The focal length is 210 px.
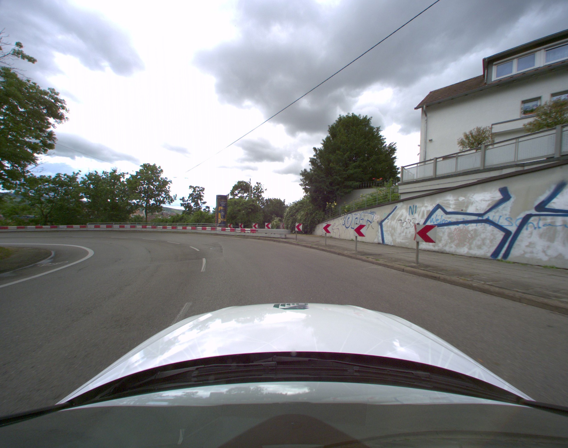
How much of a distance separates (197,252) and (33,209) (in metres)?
44.8

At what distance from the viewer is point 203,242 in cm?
1734

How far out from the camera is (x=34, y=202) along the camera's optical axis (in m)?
31.6

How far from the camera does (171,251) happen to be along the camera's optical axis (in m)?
12.8

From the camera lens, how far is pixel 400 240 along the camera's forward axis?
11145mm

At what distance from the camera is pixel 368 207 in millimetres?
13735

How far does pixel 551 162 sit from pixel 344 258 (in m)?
7.22

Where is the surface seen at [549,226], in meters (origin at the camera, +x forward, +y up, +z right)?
(6.21, -0.10, 7.65)

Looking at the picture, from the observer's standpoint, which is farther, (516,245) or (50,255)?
(50,255)

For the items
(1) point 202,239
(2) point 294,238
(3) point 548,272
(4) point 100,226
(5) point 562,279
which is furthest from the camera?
(4) point 100,226

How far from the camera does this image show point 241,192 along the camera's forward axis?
146 feet

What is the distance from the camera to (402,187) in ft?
39.4

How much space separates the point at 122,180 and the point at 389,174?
43897 millimetres

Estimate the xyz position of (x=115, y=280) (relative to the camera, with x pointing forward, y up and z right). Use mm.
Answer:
(6439, -1720, -5220)

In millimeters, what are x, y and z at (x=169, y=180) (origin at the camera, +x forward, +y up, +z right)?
(35707, 6985, -19998)

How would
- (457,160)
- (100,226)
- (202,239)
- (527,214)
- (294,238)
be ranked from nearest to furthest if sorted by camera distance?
(527,214) < (457,160) < (294,238) < (202,239) < (100,226)

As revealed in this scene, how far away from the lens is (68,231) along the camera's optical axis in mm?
31541

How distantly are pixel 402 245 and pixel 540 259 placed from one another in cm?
498

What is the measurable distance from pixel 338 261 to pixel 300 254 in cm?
237

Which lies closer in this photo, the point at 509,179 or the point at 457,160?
the point at 509,179

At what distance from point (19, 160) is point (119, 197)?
3029 centimetres

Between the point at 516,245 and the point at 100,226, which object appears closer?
the point at 516,245

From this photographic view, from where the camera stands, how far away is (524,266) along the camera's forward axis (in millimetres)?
6208
